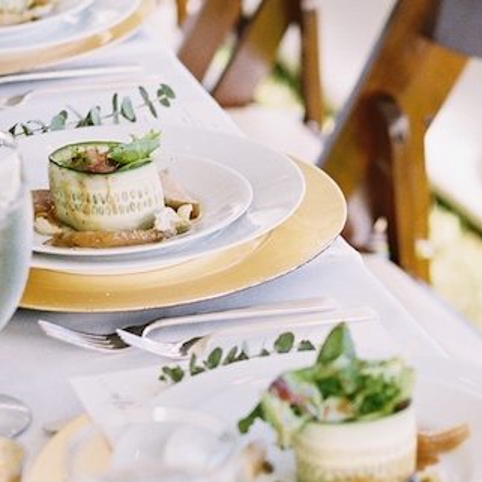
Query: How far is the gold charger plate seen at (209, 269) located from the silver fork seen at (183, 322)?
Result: Taking depth into account, the gold charger plate seen at (209, 269) and the silver fork seen at (183, 322) are 8 centimeters apart.
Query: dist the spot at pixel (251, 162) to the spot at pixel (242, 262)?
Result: The spot at pixel (251, 162) and the spot at pixel (242, 262) sit about 21 centimeters from each other.
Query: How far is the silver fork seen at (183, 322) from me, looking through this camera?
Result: The silver fork seen at (183, 322) sits 203 centimeters from the camera.
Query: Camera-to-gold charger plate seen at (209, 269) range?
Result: The photo places the gold charger plate seen at (209, 269) at a depth of 209 centimeters.
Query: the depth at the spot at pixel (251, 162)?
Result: The camera sees the spot at pixel (251, 162) at a depth of 230 centimeters.
